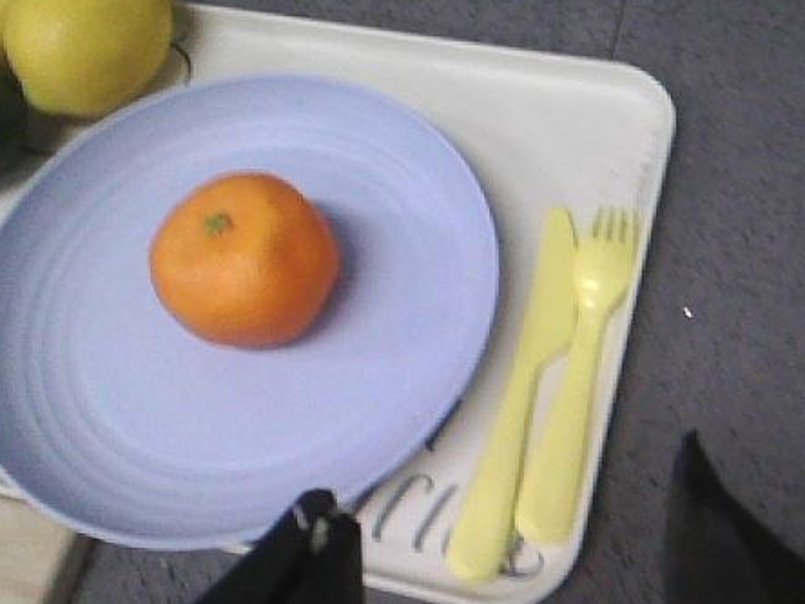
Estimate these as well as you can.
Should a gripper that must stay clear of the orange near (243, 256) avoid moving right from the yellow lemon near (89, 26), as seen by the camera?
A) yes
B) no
A) yes
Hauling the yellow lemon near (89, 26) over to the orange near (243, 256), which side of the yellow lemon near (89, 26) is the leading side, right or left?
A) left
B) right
B) right
